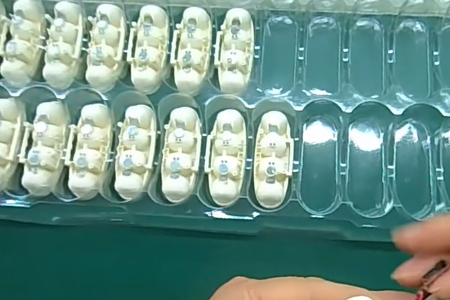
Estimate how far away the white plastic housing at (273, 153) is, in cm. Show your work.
Edge pixels: (276, 110), (270, 209)
Physical size ≈ 6.5 cm
Apparent size = √((276 − 270)² + (209 − 110)²) = 99 px
Focal length ≈ 410 px
Depth = focal length × physical size / apparent size = 410 × 6.5 / 99 = 26.9 cm
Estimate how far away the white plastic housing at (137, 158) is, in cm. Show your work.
Edge pixels: (141, 104), (129, 201)
Physical size ≈ 6.5 cm
Apparent size = √((141 − 129)² + (201 − 104)²) = 98 px
Depth = focal length × physical size / apparent size = 410 × 6.5 / 98 = 27.2 cm
